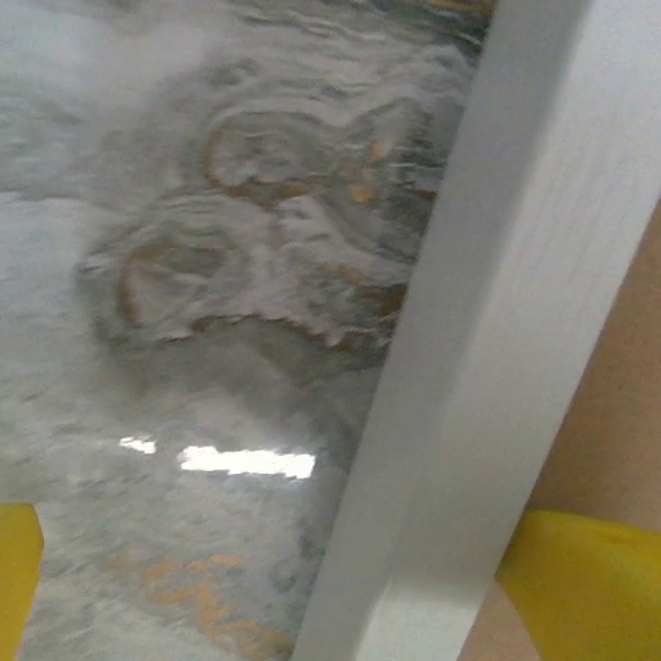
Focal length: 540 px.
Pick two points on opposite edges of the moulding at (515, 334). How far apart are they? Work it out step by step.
Real size ≈ 2.8 cm
Endpoints: (407, 300), (588, 358)
Apparent size = √((588 - 407)² + (358 - 300)²) = 190 px
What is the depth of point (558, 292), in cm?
7.1
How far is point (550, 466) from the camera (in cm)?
10.9
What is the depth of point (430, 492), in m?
0.08
